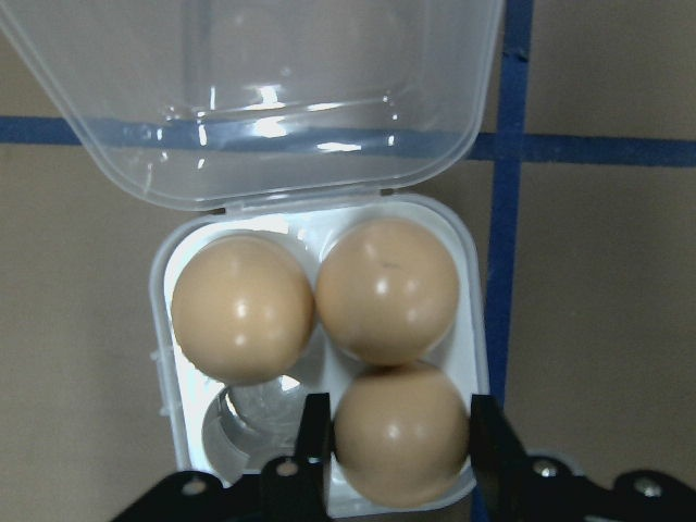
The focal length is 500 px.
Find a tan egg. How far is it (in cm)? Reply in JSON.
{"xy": [387, 283], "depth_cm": 13.2}
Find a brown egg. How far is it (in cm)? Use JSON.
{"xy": [243, 303], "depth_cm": 13.4}
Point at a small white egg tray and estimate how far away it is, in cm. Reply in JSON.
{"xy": [308, 228], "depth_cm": 15.6}
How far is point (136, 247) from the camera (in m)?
0.189
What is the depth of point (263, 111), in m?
0.182
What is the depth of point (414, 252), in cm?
13.7
